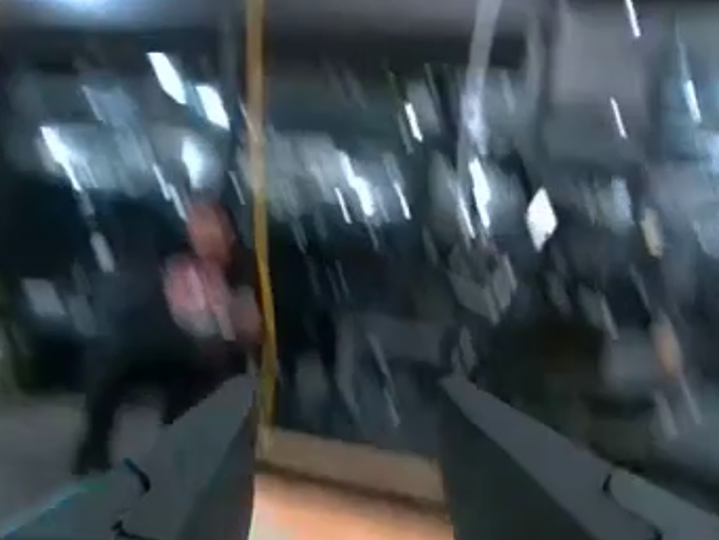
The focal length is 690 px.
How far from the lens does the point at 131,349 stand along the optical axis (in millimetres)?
2398

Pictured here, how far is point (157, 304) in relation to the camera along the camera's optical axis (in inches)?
99.62

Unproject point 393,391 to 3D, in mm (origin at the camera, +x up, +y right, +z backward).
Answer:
(-509, 134, -2891)

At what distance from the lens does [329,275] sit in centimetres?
296.8

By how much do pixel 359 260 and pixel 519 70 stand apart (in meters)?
1.033

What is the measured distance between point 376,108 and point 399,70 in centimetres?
18.7

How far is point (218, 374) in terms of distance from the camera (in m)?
2.463

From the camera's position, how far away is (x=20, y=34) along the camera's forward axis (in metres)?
3.090

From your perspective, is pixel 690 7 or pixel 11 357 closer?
pixel 690 7

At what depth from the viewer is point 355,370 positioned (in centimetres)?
292.1

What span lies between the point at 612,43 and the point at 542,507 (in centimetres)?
317.8

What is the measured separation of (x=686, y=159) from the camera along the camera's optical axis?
9.623 feet

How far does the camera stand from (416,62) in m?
2.981

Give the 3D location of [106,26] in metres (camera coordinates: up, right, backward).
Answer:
(1.129, -1.172, -3.069)

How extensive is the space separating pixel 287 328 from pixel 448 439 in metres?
2.897

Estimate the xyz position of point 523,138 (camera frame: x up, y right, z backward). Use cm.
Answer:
(54.9, 67.6, -296.4)

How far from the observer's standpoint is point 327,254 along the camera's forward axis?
2.976 m

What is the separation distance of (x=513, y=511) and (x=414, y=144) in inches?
116.45

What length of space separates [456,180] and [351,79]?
63.6cm
